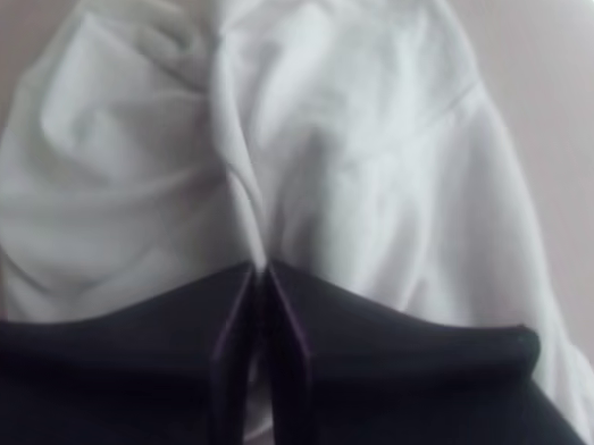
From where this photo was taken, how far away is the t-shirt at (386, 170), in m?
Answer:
0.142
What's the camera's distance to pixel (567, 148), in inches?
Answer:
6.9
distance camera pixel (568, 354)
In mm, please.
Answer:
132
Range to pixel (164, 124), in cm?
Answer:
15.3
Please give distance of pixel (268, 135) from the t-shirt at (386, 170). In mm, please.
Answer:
46
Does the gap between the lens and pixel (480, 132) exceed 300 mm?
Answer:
No.
